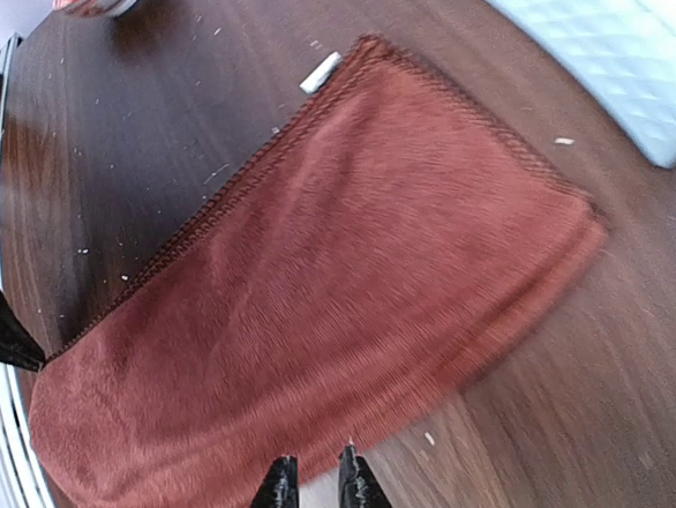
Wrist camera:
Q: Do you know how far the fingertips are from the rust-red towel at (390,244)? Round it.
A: Looks like 12 centimeters.
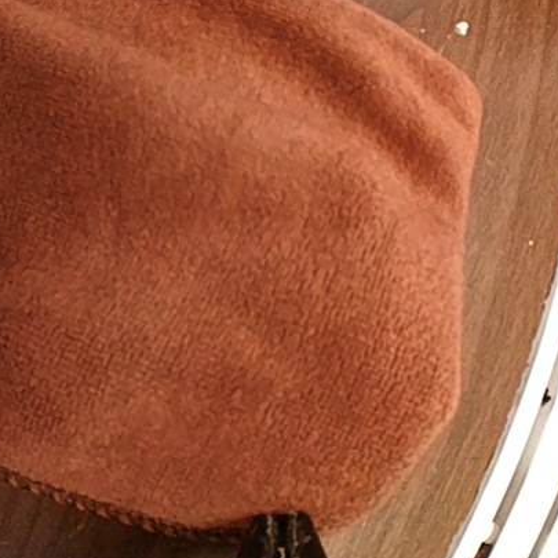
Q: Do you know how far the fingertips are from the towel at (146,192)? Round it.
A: Looks like 8 centimeters.
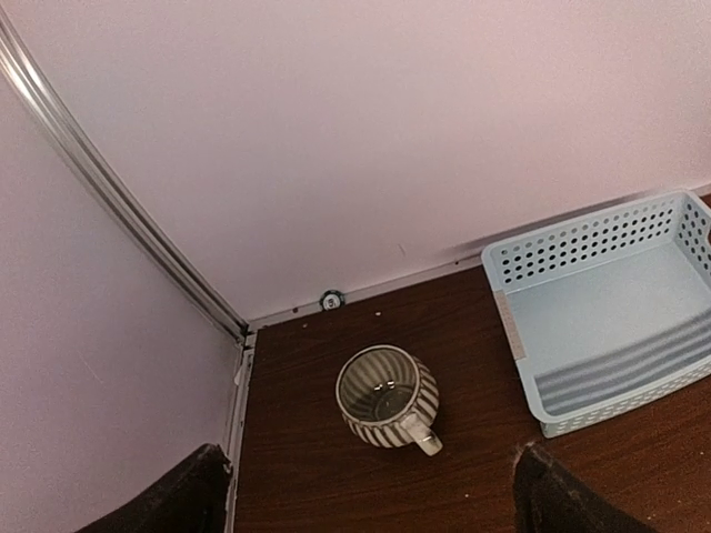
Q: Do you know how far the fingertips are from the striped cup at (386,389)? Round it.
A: Looks like 30 centimeters.
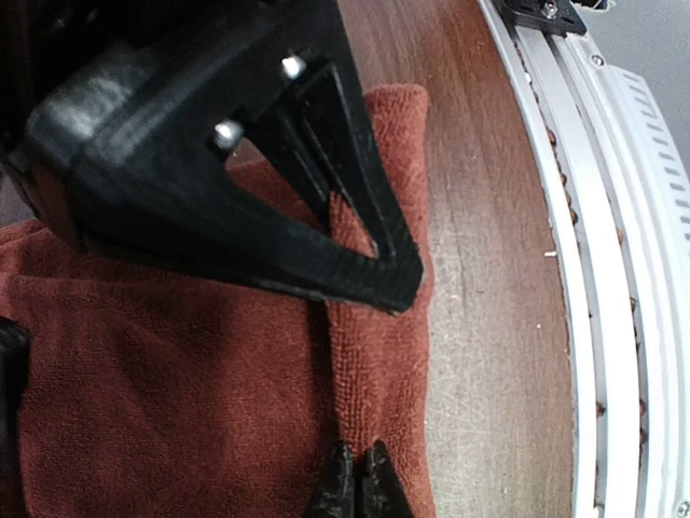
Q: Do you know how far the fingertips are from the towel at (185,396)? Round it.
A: Looks like 6 centimeters.
